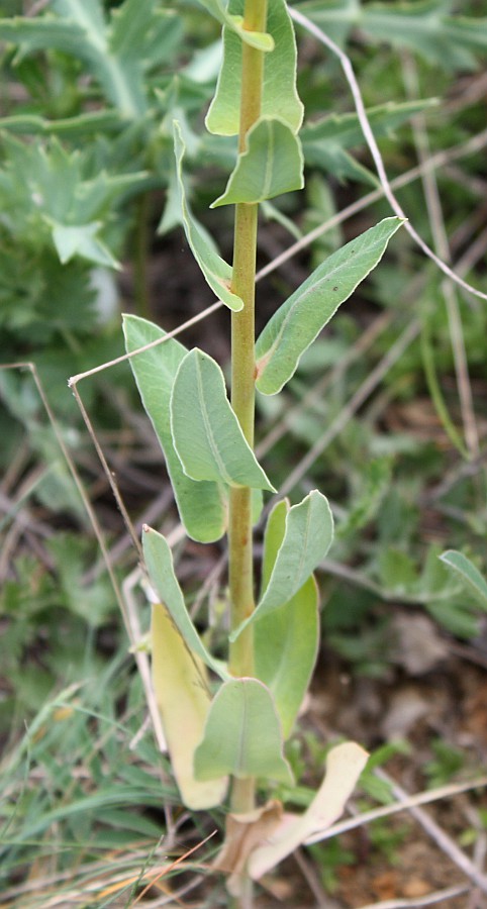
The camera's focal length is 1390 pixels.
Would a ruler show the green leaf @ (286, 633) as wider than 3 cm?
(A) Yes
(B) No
(B)
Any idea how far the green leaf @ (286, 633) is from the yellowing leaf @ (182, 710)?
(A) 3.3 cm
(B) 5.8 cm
(A)
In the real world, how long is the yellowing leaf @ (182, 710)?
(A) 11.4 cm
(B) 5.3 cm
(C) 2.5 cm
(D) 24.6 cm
(B)
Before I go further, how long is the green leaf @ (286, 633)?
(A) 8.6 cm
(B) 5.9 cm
(B)
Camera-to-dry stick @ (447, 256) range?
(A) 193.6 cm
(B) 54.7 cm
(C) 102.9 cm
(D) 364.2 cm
(B)
